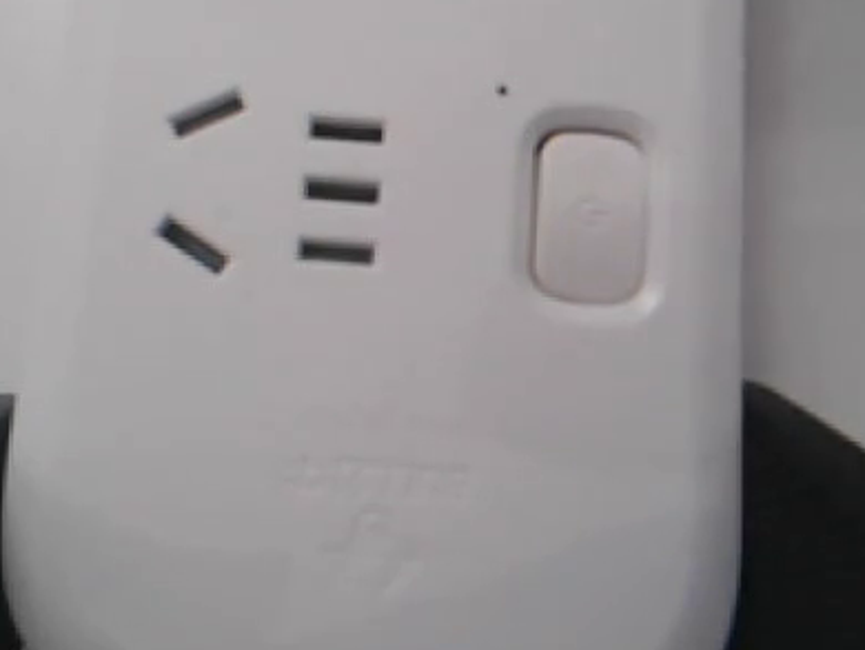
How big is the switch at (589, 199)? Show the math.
Physical span ~ 1.7 cm
Edges: (589, 134), (589, 302)
Span in pixels = 302 - 134 = 168 px
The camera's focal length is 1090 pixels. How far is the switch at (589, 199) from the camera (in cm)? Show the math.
Depth = focal length * physical span / span in pixels = 1090 * 1.7 / 168 = 11.0 cm
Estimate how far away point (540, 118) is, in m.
0.111
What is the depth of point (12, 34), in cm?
14.4
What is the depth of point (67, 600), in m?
0.100
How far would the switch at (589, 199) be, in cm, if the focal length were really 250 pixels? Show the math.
Depth = focal length * physical span / span in pixels = 250 * 1.7 / 168 = 2.5 cm
